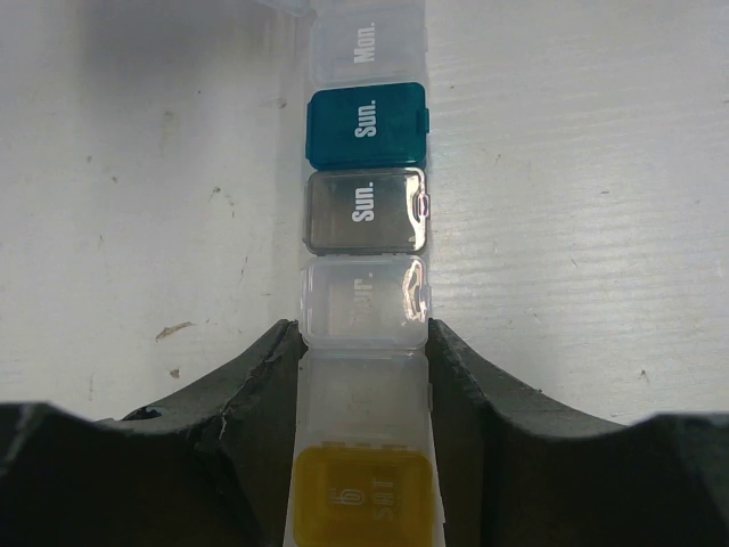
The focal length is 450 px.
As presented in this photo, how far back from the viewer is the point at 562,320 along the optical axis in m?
0.142

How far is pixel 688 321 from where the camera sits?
0.135 meters

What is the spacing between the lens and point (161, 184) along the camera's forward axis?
0.174 m

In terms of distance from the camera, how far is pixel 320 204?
13.6 cm

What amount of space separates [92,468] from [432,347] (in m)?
0.098

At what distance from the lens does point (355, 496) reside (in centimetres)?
12.1

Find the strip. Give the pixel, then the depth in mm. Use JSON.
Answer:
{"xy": [365, 218], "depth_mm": 133}

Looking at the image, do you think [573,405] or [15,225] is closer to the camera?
[573,405]

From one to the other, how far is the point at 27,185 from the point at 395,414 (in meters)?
0.178

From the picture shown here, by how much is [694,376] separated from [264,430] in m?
0.127

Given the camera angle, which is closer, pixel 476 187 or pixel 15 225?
pixel 476 187

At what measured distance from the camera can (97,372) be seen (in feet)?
0.546

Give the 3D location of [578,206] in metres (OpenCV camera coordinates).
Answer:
(0.070, -0.023, 0.146)

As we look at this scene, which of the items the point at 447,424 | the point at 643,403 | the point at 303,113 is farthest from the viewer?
the point at 303,113

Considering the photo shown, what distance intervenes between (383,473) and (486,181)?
0.323 feet

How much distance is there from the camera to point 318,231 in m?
0.135

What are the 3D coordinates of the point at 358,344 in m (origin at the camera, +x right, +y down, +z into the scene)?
(-0.002, 0.019, 0.130)

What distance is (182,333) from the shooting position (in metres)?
0.163
